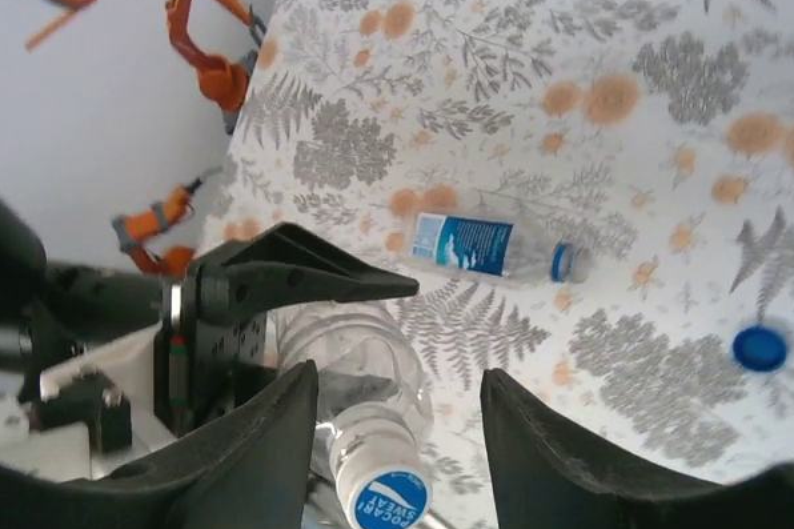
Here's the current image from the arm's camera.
Operator: Suppose a robot drags the loose blue cap near [760, 347] a little to the right. Relative to the image, is that away from the centre or toward the centre?
Robot: away from the centre
Operator: If the arm must grab whichever item is horizontally nearer the left edge of the image, which does it take, the loose blue cap near [760, 347] or the labelled bottle near [489, 244]?
Robot: the labelled bottle
Operator: Taking image rows numbered from the top, is the row of the loose blue cap near [760, 347] minus the row of the labelled bottle near [489, 244] negative or positive?
Robot: positive
